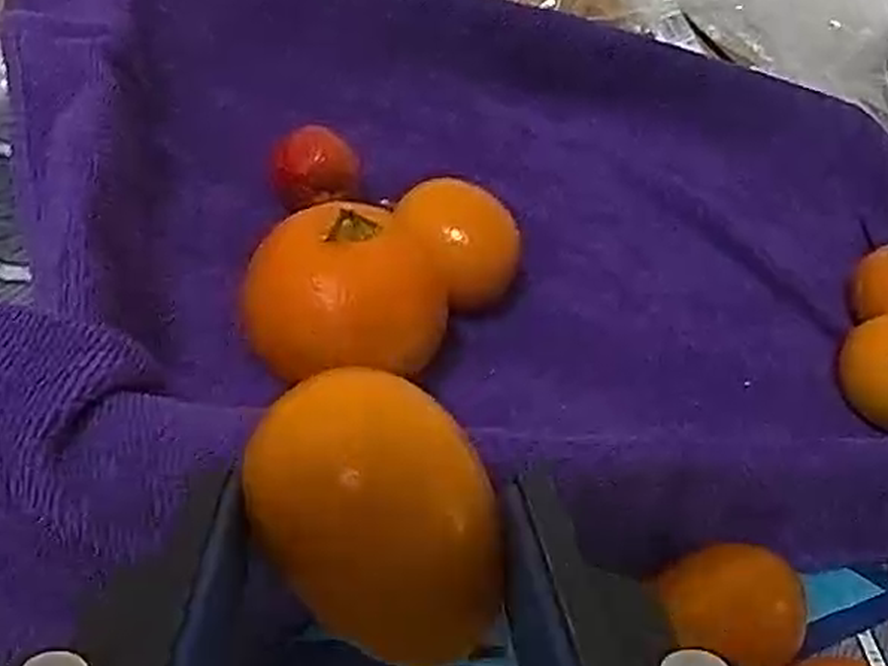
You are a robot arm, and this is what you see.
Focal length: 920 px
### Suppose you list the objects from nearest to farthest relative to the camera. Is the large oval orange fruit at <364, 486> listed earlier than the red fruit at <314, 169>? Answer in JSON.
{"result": "yes"}

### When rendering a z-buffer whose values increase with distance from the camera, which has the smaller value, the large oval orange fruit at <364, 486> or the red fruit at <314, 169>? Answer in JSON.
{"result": "the large oval orange fruit"}

